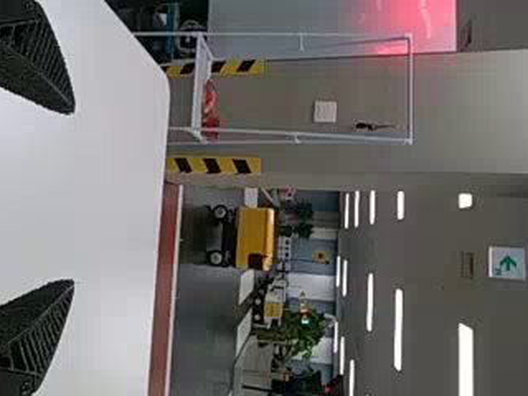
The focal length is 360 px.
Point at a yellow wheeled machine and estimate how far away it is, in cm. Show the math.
Location: (248, 248)
Endpoints: (239, 268), (245, 207)
Span in pixels = √((245 - 239)² + (268 - 207)²) = 61 px
Real span ≈ 71.3 cm
Distance from the camera = focal length × real span / span in pixels = 360 × 71.3 / 61 = 420.8 cm
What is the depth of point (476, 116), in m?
1.899
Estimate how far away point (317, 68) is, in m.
2.153
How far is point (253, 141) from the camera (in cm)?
216.5
